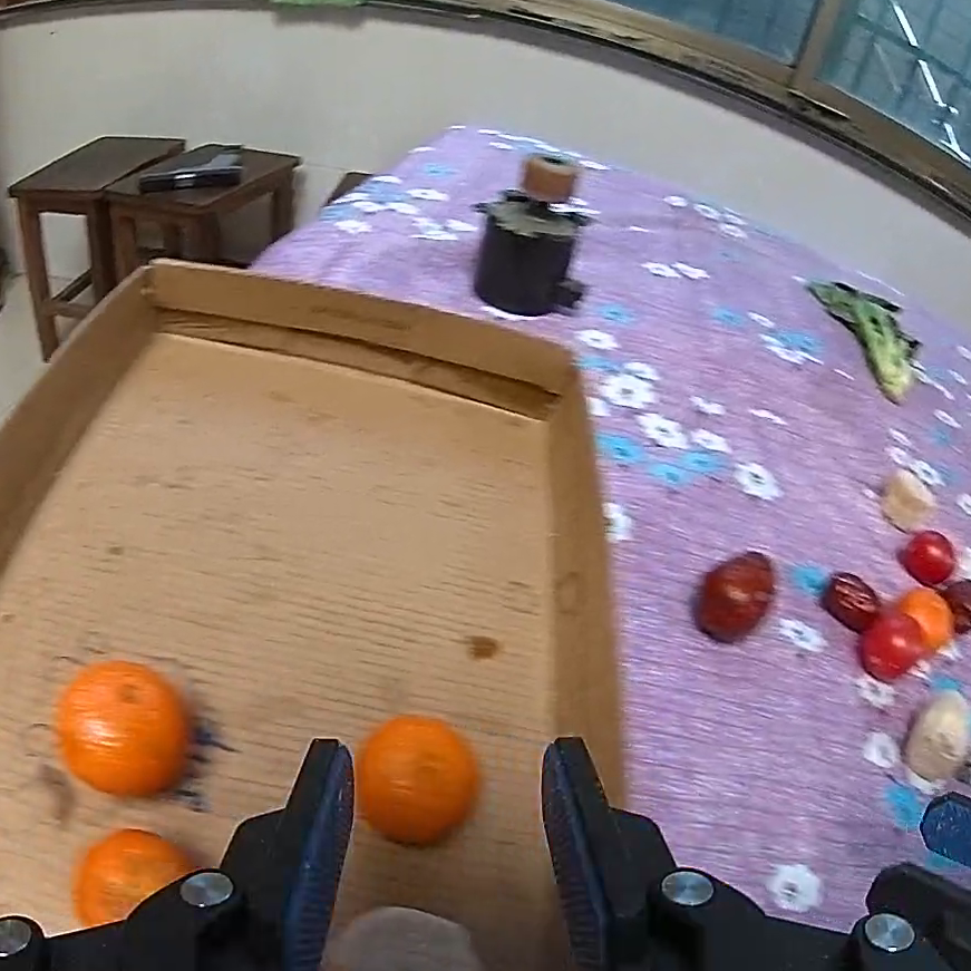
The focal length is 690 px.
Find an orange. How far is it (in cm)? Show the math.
Pixel: (414, 767)
Opposite edges: (398, 840), (433, 718)
Size in pixels = √((433 - 398)² + (840 - 718)²) = 127 px
True size ≈ 3.4 cm
Depth = focal length · true size / size in pixels = 690 · 3.4 / 127 = 18.5 cm
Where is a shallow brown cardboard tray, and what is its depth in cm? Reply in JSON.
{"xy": [327, 506], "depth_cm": 24.9}
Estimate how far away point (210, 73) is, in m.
1.141
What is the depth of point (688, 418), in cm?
34.7
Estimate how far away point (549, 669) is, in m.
0.231
